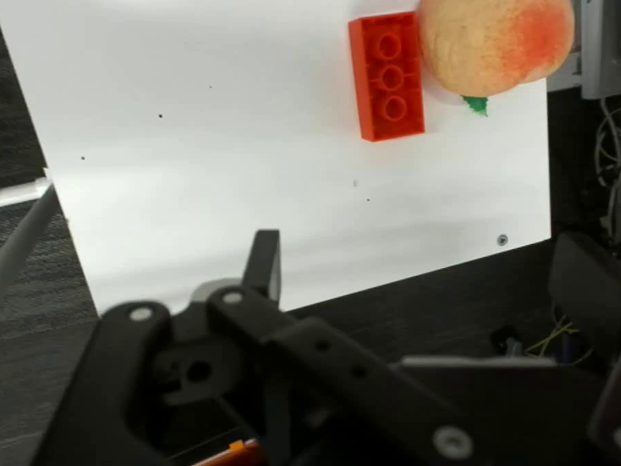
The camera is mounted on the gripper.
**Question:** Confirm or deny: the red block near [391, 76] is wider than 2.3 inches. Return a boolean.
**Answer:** False

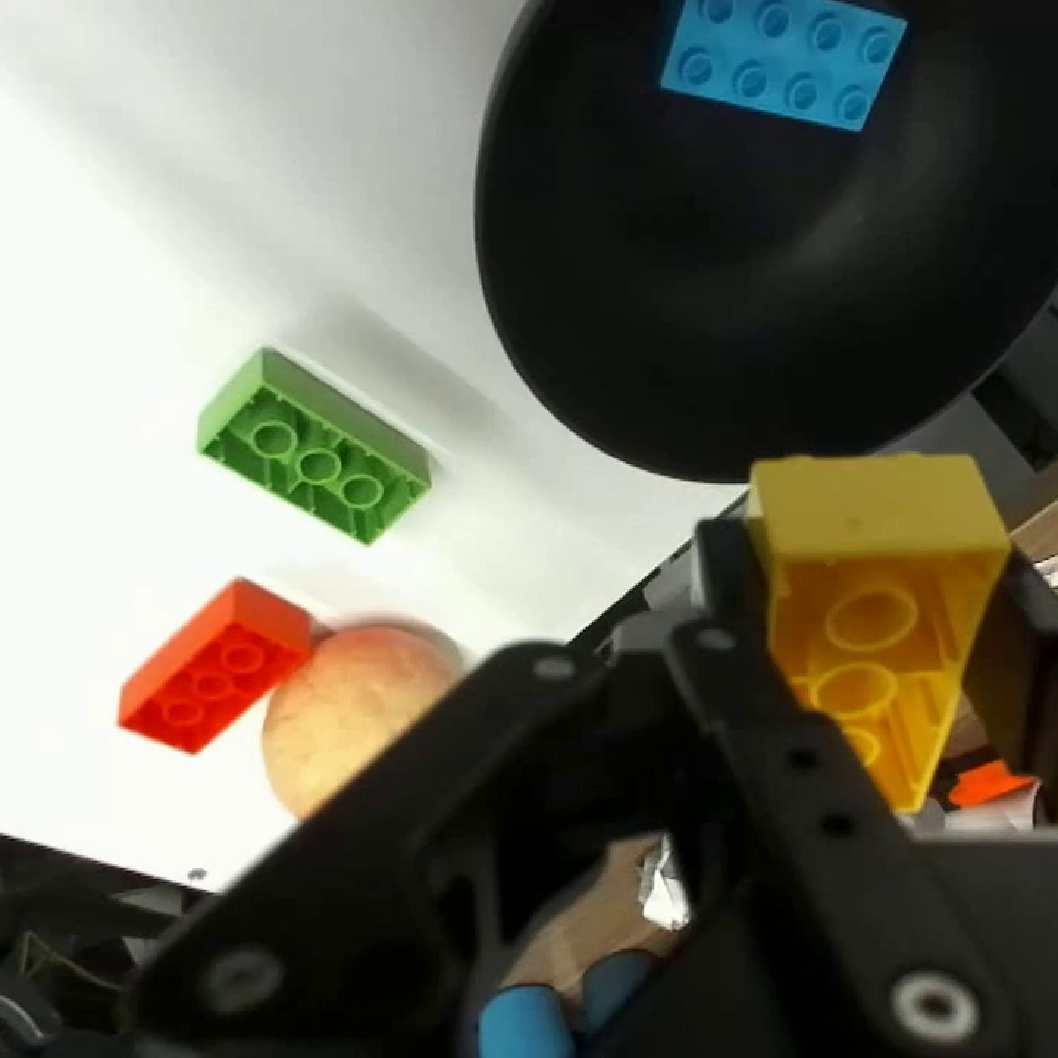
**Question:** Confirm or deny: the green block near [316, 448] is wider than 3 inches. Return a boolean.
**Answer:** False

